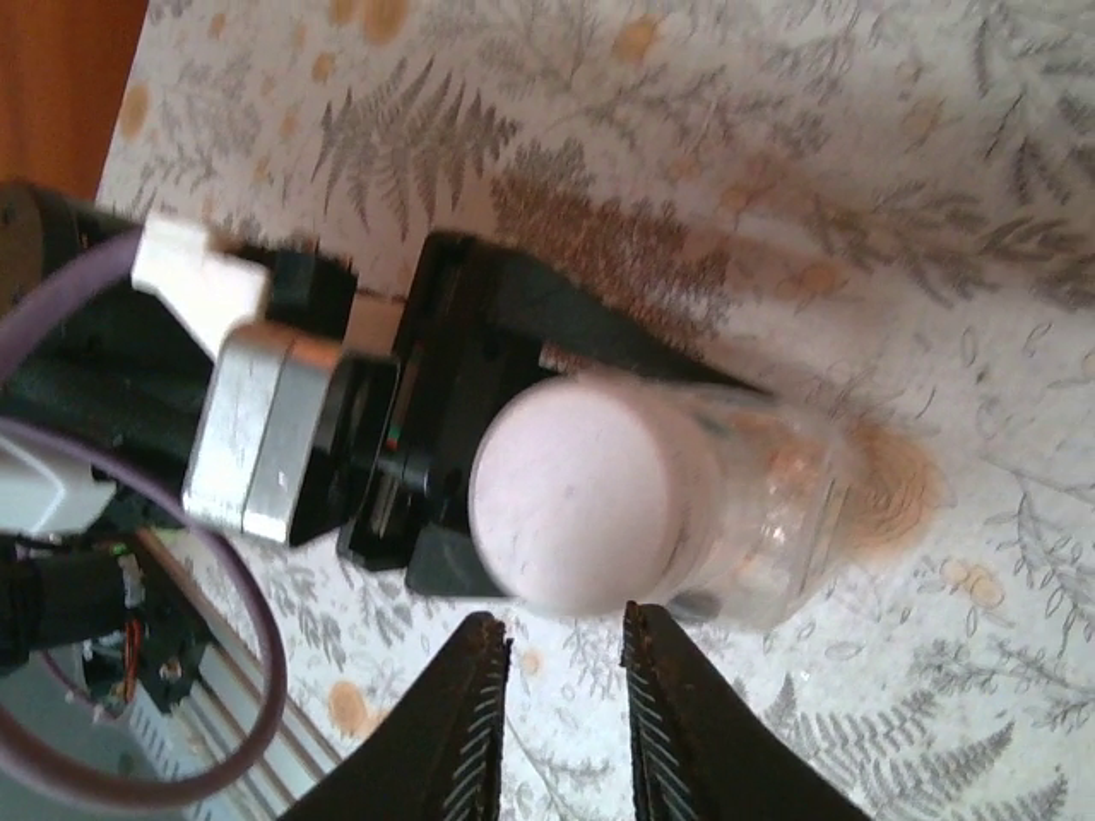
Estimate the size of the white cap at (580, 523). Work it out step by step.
True span ≈ 3.7 cm
Edge pixels: (580, 377), (580, 614)
Apparent span = 614 - 377 = 237 px
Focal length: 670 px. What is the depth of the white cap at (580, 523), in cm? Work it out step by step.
Distance from the camera = focal length · true span / apparent span = 670 · 3.7 / 237 = 10.5 cm
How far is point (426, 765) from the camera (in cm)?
5.6
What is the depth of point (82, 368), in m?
0.179
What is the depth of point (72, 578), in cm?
43.4
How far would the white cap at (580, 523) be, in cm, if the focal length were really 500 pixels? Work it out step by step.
Distance from the camera = focal length · true span / apparent span = 500 · 3.7 / 237 = 7.8 cm
